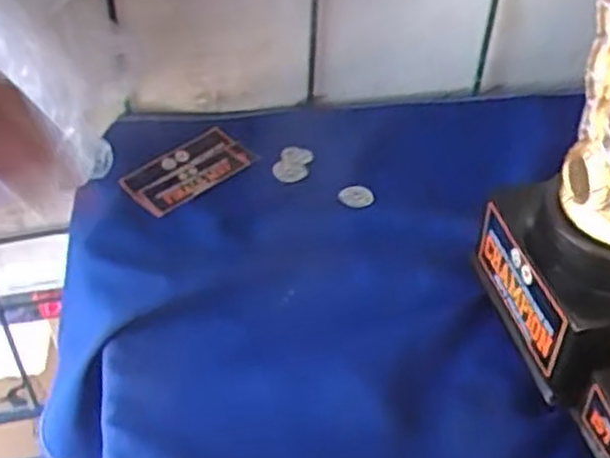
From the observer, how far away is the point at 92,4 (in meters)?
0.752

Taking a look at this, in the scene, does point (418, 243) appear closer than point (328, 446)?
No

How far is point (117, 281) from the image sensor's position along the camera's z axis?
69.6 centimetres

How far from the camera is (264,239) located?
735mm

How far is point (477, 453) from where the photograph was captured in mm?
576

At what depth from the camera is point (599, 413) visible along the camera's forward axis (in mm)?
565

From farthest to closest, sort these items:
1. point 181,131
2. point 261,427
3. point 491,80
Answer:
point 491,80, point 181,131, point 261,427

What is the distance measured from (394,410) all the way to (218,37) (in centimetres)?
44.0

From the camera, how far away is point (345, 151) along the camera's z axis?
863 millimetres

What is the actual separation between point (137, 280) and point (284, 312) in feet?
0.461

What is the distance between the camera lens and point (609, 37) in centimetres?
50.9

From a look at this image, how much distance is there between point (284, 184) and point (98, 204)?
194 mm

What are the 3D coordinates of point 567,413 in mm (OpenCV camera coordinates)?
(202, 142, 601)

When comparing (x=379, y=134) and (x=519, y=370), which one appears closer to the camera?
(x=519, y=370)

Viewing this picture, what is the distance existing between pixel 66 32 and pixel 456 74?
45.7 centimetres

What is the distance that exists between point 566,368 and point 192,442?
0.294 metres

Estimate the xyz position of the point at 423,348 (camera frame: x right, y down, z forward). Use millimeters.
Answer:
(98, 99, 638)

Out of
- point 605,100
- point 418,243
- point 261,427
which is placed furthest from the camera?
point 418,243

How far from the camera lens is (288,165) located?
2.716ft

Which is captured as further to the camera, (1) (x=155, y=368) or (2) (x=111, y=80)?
(2) (x=111, y=80)

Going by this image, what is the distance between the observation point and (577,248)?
23.14 inches

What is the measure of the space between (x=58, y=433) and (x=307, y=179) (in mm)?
358

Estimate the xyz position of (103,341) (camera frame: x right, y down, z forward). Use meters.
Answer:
(-0.179, 0.100, 0.669)
